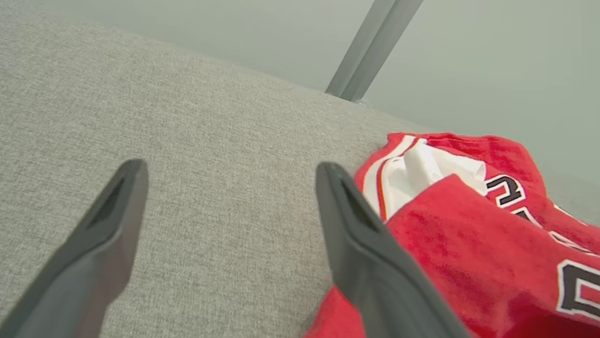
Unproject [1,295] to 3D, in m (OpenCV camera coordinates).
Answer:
(-0.115, 0.050, 0.145)

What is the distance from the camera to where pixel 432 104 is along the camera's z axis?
821 mm

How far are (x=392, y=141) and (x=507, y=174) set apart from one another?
0.263 feet

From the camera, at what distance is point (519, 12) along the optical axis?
2.394 feet

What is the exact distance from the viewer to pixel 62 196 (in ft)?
0.618

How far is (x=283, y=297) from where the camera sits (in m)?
0.208

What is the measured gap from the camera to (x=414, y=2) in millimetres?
698

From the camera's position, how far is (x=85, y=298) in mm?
65

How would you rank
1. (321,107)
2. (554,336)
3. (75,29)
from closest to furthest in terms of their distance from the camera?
(554,336) < (75,29) < (321,107)

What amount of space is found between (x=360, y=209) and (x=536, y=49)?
806 millimetres

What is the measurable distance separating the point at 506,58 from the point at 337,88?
28.3cm

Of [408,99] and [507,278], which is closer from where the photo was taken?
[507,278]

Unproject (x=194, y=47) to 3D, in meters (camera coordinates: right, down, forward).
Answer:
(-0.176, -0.206, 0.680)

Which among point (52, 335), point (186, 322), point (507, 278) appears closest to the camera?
point (52, 335)

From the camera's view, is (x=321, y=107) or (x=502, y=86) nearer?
(x=321, y=107)

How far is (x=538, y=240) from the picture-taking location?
0.717 ft

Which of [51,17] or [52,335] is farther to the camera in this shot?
[51,17]

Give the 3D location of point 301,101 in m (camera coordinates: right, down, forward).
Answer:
(0.001, -0.063, 0.393)

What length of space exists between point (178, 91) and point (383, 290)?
26.6 centimetres

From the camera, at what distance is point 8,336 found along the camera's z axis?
0.055 m

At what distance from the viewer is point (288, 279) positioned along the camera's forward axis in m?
0.218

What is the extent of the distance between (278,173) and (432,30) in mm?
557

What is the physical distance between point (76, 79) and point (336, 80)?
0.552 metres
